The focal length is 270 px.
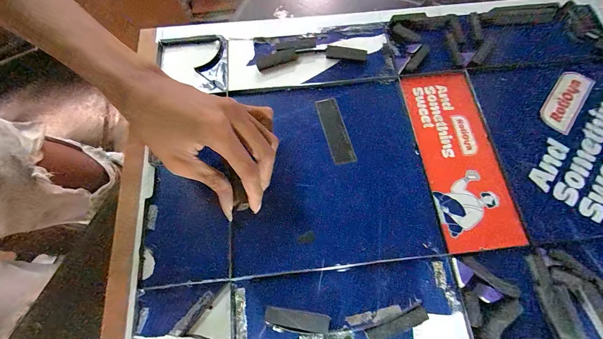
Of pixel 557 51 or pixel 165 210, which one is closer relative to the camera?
pixel 165 210

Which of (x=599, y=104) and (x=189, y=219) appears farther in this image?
(x=599, y=104)

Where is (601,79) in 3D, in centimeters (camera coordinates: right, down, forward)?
(34.9, -10.5, 31.5)

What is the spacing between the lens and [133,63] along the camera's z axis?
0.755ft

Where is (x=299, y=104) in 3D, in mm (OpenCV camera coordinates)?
(-2, -73, 306)

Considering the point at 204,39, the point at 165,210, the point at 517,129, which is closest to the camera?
the point at 165,210

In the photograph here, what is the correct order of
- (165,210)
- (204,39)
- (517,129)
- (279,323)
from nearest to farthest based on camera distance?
(279,323) < (165,210) < (517,129) < (204,39)

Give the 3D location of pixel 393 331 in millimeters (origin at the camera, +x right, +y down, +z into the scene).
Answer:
(76, 134, 225)

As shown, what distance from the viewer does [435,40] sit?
0.32 meters

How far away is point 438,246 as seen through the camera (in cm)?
25.3

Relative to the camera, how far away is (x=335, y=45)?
330 mm

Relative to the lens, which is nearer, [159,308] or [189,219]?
[159,308]

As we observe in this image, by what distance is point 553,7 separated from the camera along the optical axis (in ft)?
1.12

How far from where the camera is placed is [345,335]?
0.746 feet

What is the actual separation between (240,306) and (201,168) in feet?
0.41

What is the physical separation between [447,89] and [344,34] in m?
0.14

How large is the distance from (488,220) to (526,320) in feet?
0.28

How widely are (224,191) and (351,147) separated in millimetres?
139

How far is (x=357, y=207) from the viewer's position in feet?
0.92

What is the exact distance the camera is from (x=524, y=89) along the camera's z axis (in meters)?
0.31

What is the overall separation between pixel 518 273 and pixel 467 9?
312mm

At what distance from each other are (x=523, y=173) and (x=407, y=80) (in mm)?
154

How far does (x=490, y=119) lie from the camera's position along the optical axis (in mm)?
299
